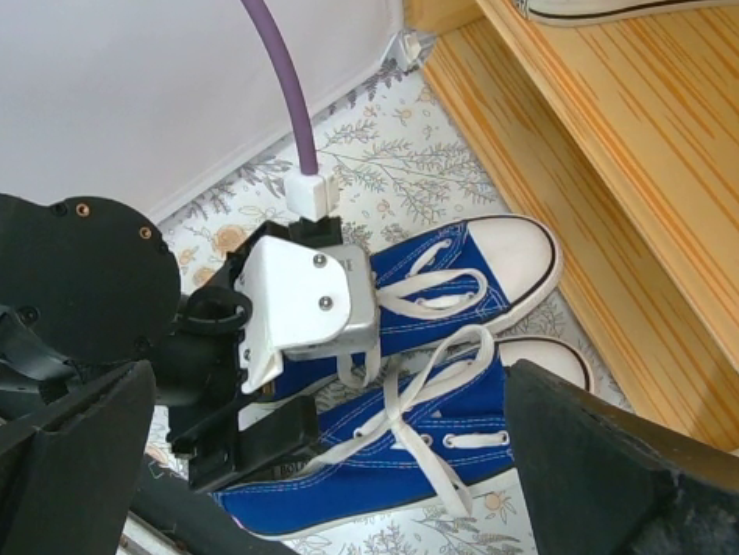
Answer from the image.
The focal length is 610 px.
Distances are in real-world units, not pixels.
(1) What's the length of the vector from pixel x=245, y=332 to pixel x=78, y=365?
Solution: 3.7 inches.
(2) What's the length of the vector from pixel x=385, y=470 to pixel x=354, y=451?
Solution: 1.1 inches.
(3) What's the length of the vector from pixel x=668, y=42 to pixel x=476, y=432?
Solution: 9.8 inches.
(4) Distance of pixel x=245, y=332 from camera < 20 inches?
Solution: Yes.
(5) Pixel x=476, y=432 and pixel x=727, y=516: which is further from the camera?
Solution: Pixel x=476, y=432.
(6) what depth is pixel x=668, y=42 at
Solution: 13.8 inches.
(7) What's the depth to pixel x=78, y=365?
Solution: 7.5 inches.
